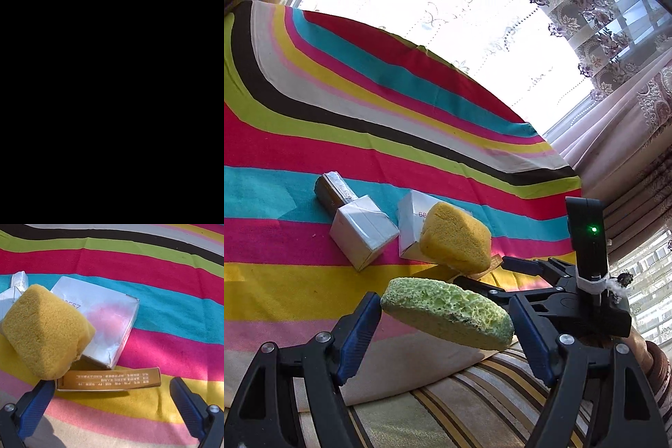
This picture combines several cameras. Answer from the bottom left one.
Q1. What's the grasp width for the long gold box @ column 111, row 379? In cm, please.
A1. Around 1.5 centimeters.

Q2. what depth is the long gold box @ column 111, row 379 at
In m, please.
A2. Around 0.103 meters.

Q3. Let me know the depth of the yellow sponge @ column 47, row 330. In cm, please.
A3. Around 8.6 centimeters.

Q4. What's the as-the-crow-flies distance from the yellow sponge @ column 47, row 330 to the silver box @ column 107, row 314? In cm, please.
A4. Around 5.3 centimeters.

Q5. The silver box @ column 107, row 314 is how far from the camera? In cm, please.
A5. Around 12.2 centimeters.

